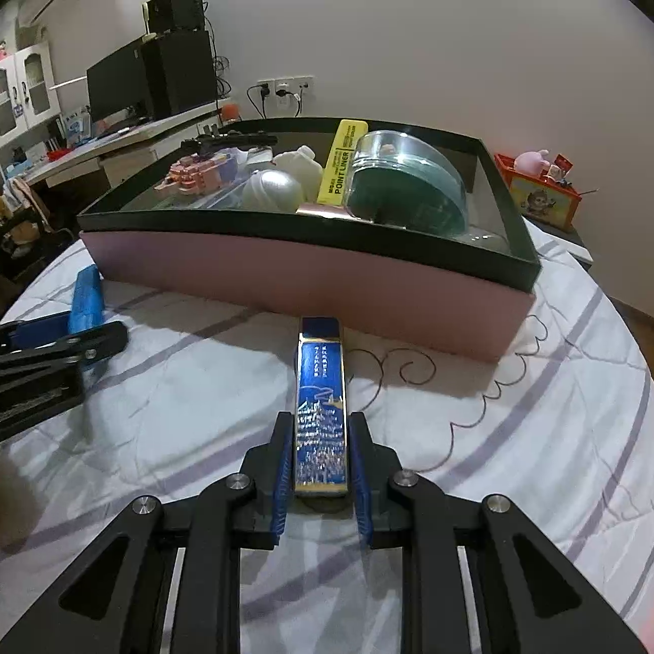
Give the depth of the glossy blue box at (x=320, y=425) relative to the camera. 10.8 cm
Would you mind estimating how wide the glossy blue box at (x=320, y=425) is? 1.8 cm
